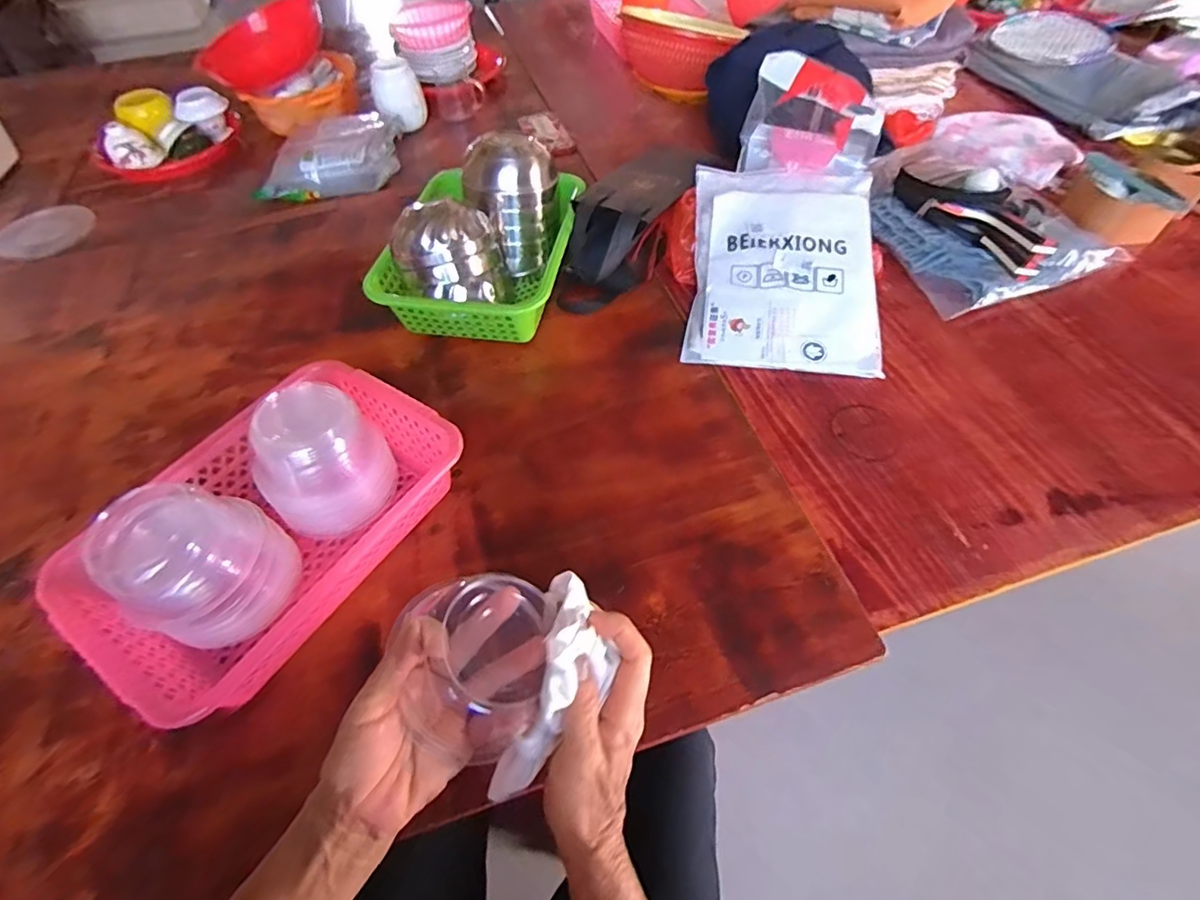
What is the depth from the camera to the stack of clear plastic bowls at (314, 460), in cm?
53.6
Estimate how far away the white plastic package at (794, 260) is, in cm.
71.1
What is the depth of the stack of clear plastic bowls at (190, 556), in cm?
47.6
